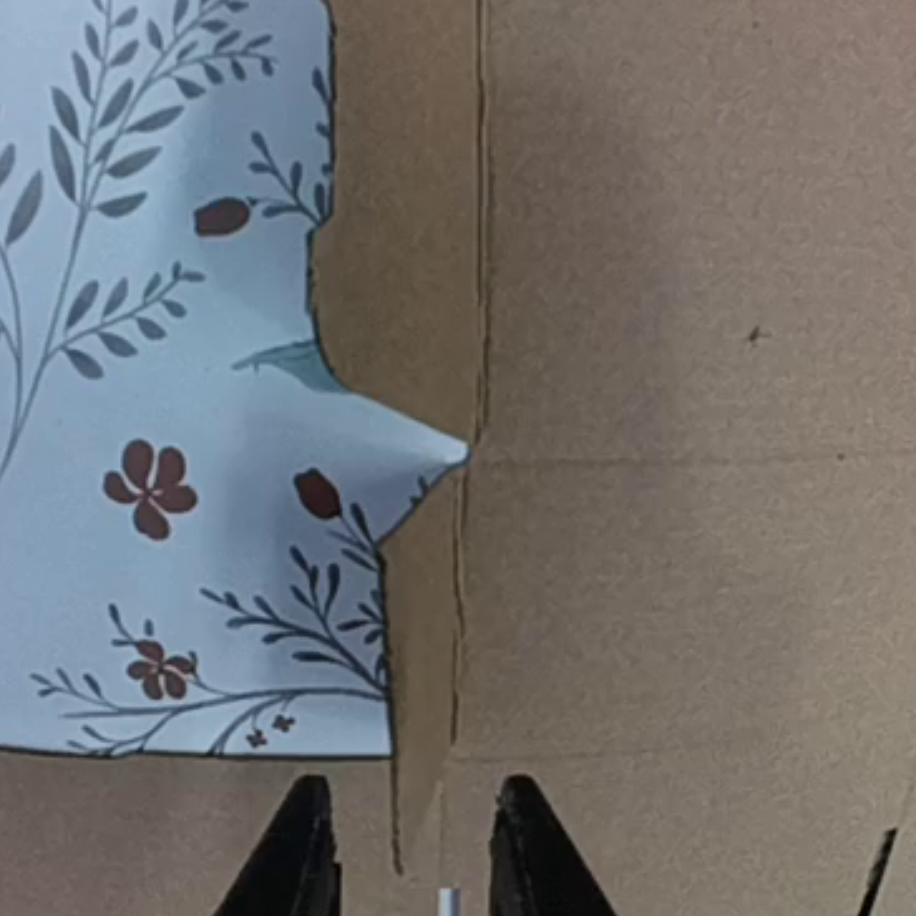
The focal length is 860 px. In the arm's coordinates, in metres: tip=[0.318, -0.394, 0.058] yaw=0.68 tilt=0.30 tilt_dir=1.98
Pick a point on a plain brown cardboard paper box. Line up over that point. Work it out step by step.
Plain brown cardboard paper box: at (748, 192)
Going straight down, the gripper lands at: (389, 619)
Offset right in the image: about 0.063 m
Offset up in the image: about 0.076 m
Image right, in the arm's axes = (cos(yaw), sin(yaw)) = (cos(0.68), sin(0.68)) = (0.778, 0.629)
Image up, in the arm's axes = (-sin(yaw), cos(yaw)) = (-0.629, 0.778)
Move = offset right * image right + offset up * image up = 0.063 * (0.778, 0.629) + 0.076 * (-0.629, 0.778) = (0.001, 0.099) m
New position = tip + move = (0.318, -0.394) + (0.001, 0.099) = (0.319, -0.295) m
Distance to move = sqrt(0.001^2 + 0.099^2) = 0.099 m
Lined up already (within 0.02 m)? 0.099 >= 0.02, so no
